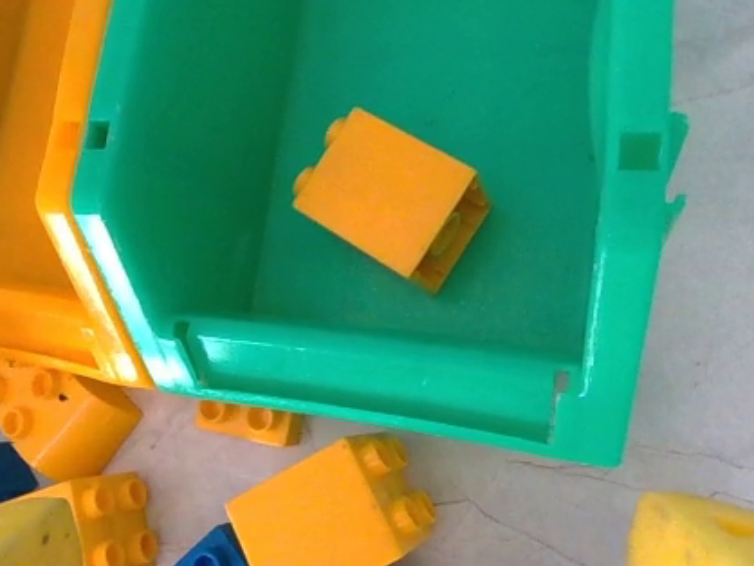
Question: which direction does the green bin at pixel (641, 47) need to go to line up with the gripper, right or left as seen in the picture?
Answer: left

Question: To head to the green bin at pixel (641, 47), should the yellow brick at pixel (388, 197) move down or up in the image?
Answer: up

Question: Left or right: which lateral move takes the gripper away from the yellow brick at pixel (388, 197)?
Answer: left

Question: Does 5 inches of forward motion undershoot the green bin at pixel (641, 47), in terms of where the gripper's fingertips end up? Answer yes or no.
Answer: no

